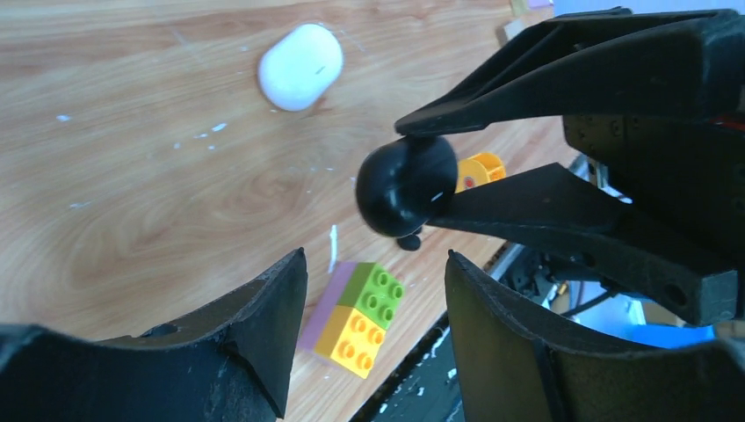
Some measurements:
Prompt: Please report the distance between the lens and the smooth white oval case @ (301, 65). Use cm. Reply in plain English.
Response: Its depth is about 23.3 centimeters.

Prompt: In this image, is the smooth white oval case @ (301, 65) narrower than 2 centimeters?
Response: no

